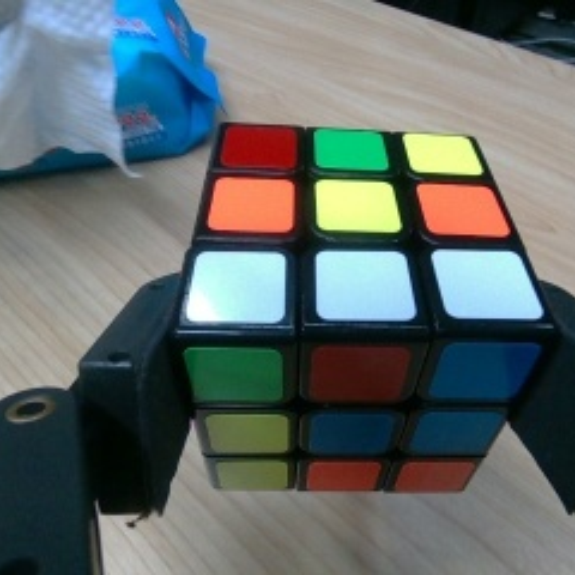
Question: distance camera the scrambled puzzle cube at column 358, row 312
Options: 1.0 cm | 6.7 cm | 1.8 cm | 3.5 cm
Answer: 6.7 cm

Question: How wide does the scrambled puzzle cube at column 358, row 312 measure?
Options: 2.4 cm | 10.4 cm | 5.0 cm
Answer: 5.0 cm

